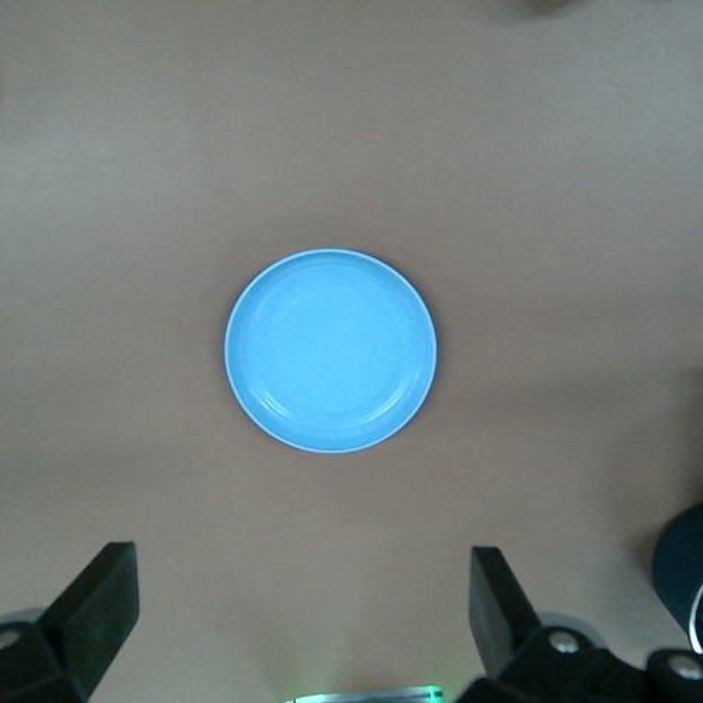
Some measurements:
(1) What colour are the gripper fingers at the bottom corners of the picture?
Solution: Black
(2) How far do you have to raise or lower the gripper, in its own frame, to point straight at the blue plate located at 330,349, in cm? Tell me briefly.
Solution: 1.9 cm up.
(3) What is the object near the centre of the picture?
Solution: It is a round plate.
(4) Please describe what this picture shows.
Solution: The picture shows a round blue plate on a plain greyish-beige surface, with black gripper fingers in the lower corners and part of a dark rounded object at the right edge.
